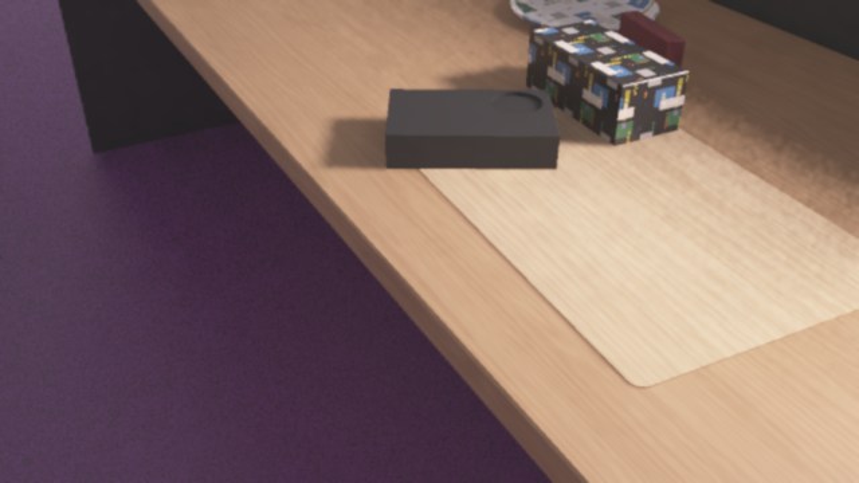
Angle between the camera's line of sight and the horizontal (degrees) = 34
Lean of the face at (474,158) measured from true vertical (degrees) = 0
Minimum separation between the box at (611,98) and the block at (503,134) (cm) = 2.8
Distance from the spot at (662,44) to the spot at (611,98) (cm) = 18.8
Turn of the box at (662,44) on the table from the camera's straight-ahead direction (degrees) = 19
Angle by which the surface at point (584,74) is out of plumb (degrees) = 1
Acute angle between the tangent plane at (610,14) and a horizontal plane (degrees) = 0
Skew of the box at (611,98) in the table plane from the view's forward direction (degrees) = 27
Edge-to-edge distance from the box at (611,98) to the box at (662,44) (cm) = 7.5
